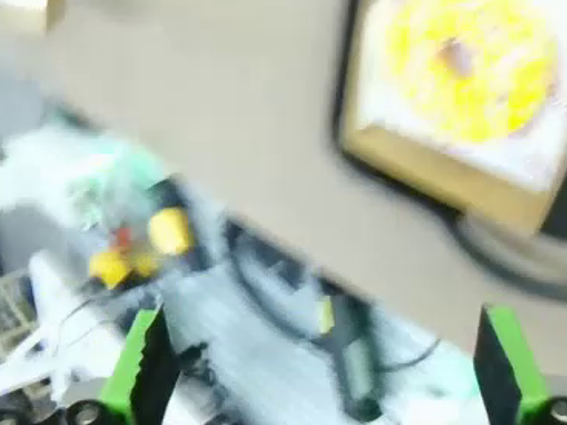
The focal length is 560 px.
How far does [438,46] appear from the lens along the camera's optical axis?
26.7cm

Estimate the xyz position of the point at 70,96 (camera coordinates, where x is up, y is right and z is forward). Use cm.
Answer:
(14.0, -26.6, 65.0)

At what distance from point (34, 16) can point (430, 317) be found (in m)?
0.404

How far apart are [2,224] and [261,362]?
380.4 centimetres

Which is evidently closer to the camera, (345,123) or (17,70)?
(345,123)

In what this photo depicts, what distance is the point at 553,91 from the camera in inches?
9.67

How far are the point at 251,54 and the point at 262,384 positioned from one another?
1.847 ft

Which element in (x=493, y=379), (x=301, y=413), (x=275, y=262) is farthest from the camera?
(x=301, y=413)

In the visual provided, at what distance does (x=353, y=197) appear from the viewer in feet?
1.288

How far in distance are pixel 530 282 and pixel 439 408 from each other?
337 mm

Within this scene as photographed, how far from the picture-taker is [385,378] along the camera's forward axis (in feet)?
1.997

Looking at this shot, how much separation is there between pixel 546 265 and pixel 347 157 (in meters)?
0.137

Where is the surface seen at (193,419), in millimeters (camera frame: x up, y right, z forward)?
(-355, -156, 908)

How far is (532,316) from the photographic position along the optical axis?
321 millimetres

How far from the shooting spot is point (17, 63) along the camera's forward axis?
0.739 m

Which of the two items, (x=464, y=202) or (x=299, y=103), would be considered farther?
(x=299, y=103)

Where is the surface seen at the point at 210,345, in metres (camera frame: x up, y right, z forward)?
(-0.217, -0.120, 0.890)

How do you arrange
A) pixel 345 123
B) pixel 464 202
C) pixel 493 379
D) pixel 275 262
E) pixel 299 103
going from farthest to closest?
pixel 275 262 > pixel 299 103 > pixel 345 123 > pixel 464 202 > pixel 493 379

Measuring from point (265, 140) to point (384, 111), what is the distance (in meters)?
0.132

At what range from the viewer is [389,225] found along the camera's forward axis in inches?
14.91

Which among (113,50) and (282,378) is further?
(282,378)

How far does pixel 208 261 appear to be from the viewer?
2.665ft

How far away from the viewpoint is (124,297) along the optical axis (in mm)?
987
